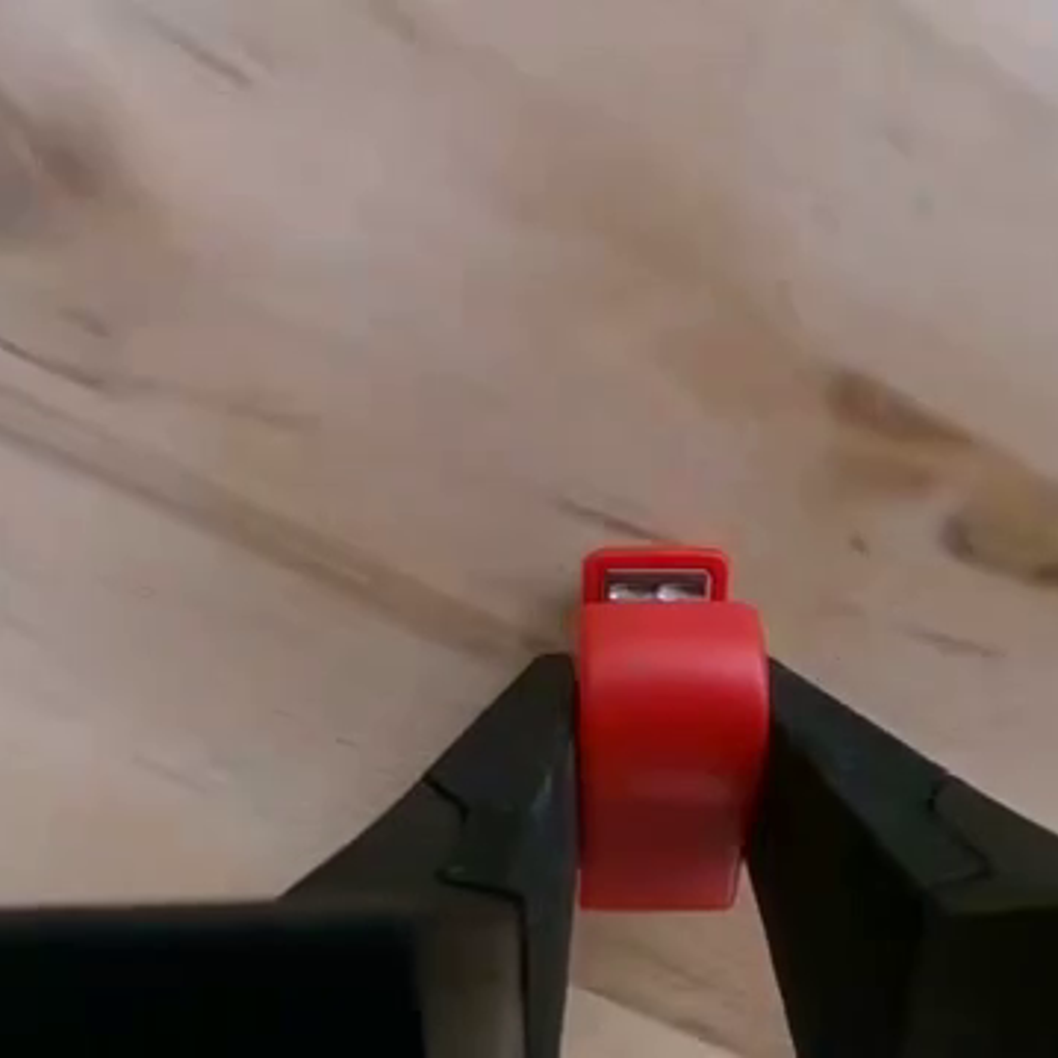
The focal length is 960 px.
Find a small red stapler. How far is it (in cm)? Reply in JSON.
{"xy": [667, 732], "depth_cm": 8.5}
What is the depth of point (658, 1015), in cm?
12.4
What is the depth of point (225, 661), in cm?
11.7
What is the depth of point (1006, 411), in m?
0.104
